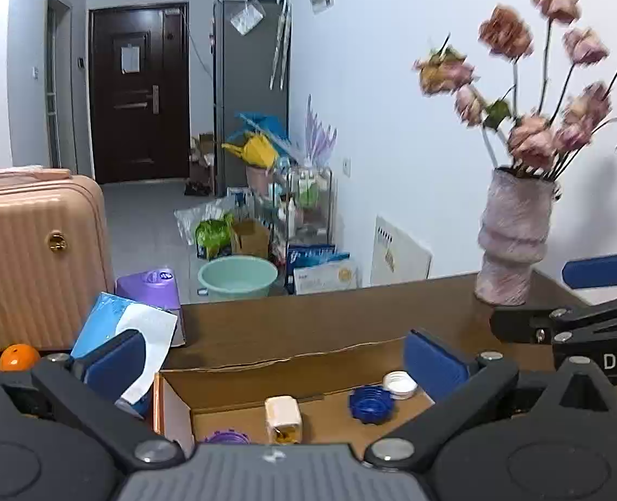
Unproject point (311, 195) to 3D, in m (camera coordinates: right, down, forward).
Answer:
(0.018, -0.279, 2.075)

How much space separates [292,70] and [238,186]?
1011mm

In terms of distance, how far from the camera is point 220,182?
3.201m

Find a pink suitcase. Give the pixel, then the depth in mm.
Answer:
[12, 251], 420 mm

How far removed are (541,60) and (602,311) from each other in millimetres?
881

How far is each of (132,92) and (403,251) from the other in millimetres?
3963

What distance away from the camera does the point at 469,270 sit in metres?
1.150

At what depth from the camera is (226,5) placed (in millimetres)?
2580

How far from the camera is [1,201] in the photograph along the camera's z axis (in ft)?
1.332

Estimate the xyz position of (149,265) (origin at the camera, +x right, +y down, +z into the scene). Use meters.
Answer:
(-1.066, 0.107, 2.588)

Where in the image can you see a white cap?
(400, 384)

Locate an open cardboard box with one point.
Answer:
[245, 379]

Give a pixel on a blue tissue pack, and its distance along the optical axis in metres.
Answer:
(100,325), 0.439 metres

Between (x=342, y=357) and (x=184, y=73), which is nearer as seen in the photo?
(x=342, y=357)

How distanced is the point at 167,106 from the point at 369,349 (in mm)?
4549

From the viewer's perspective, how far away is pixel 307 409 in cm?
46.0

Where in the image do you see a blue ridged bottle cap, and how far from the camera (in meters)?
[369,404], 0.446 meters

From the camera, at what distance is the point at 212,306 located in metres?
0.674

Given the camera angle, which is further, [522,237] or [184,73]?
[184,73]

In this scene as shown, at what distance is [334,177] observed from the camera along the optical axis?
2171 millimetres

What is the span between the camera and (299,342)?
23.57 inches

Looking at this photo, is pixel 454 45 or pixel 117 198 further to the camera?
pixel 117 198
